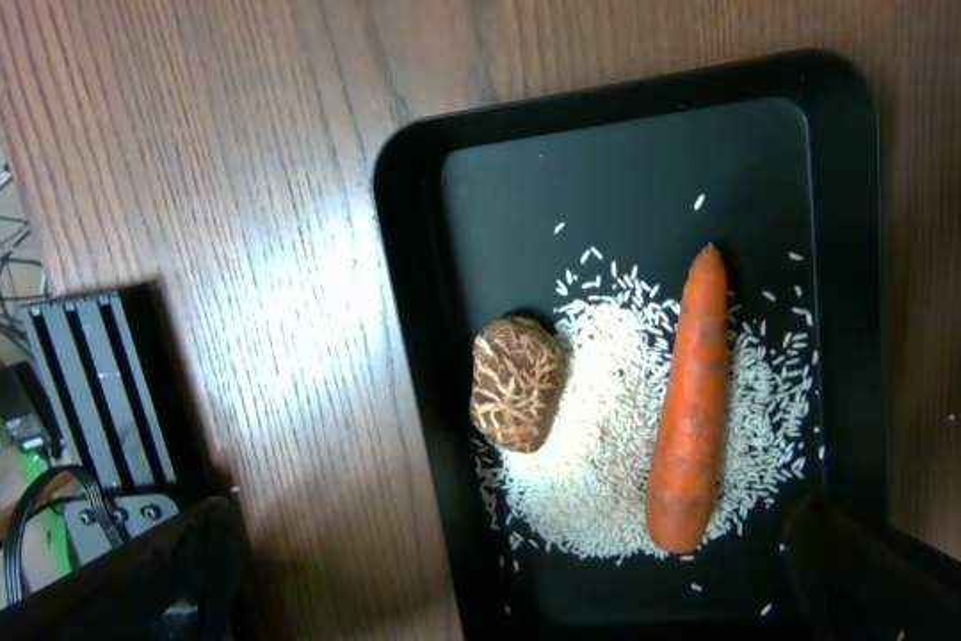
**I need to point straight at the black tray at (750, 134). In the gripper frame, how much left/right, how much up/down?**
It's 10 cm right and 4 cm up in the gripper's frame.

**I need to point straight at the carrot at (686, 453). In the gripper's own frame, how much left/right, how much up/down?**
To line the gripper up with the carrot at (686, 453) in its own frame, it should move 7 cm right and 9 cm down.

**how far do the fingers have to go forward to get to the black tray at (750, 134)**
Still 18 cm.

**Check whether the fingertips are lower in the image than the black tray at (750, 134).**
Yes.

